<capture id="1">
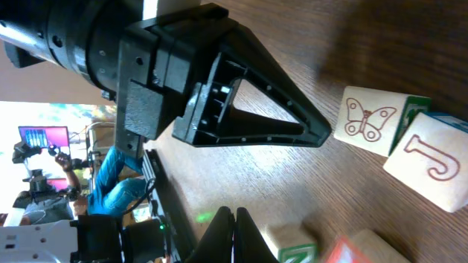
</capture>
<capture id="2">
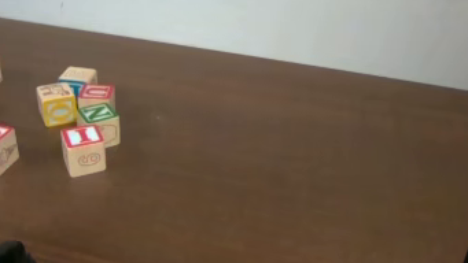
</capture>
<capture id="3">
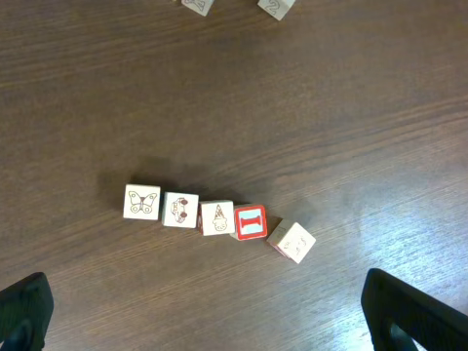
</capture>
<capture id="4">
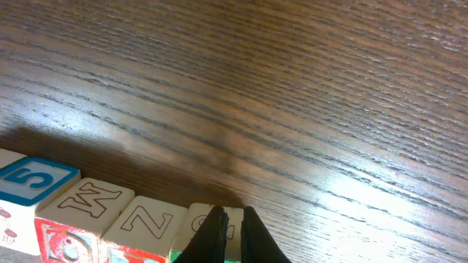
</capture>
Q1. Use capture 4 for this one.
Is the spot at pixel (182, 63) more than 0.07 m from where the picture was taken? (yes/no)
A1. yes

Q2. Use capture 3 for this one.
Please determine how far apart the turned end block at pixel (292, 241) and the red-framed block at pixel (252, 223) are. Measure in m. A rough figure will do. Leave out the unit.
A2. 0.05

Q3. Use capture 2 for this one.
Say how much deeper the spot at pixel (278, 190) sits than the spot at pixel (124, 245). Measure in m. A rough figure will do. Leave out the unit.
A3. 0.07

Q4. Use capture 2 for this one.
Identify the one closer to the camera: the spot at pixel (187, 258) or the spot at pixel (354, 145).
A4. spot at pixel (187, 258)

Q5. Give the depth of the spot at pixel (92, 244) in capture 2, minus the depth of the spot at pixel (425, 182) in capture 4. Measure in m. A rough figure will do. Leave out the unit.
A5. 0.22

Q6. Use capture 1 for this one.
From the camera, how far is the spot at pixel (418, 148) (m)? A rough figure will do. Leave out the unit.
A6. 0.10

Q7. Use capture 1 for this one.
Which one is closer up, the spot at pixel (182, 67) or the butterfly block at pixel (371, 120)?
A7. spot at pixel (182, 67)

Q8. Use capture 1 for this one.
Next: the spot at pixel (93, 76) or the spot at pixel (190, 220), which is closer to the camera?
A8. spot at pixel (93, 76)

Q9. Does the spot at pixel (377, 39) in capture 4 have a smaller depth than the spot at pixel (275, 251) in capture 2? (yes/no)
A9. yes

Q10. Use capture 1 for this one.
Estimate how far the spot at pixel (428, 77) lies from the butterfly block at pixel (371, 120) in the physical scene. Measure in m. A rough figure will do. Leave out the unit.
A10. 0.04

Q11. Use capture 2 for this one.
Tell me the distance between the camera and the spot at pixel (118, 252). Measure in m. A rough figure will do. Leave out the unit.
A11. 0.31

